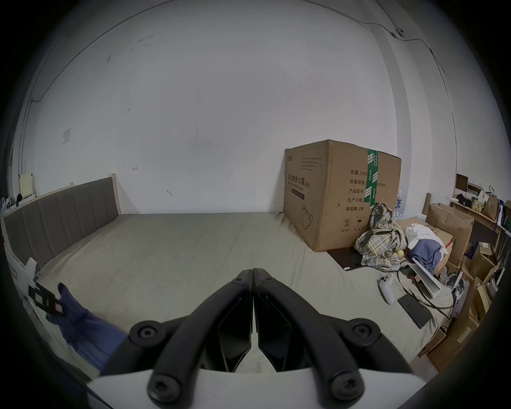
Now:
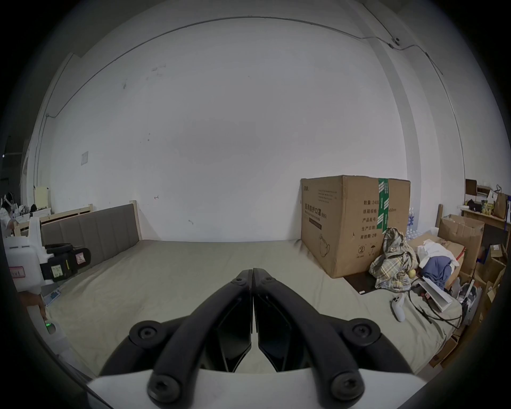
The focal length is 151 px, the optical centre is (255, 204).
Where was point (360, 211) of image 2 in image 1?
[347, 180]
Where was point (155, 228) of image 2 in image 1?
[134, 201]
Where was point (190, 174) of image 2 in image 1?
[169, 142]
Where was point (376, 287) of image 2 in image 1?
[362, 265]
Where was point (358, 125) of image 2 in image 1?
[349, 101]
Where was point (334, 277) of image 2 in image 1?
[316, 250]
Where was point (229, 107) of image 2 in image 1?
[214, 74]
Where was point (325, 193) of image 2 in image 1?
[310, 160]
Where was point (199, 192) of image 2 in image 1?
[178, 160]
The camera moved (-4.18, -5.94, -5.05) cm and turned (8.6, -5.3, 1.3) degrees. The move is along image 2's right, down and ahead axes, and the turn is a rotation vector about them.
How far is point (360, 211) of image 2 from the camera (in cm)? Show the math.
Same point in image 1: (347, 180)
Lens distortion: too large to triangulate
Depth ~ 58.6 cm
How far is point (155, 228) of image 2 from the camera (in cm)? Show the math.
Same point in image 1: (134, 201)
Lens distortion: too large to triangulate
Depth ~ 120.8 cm
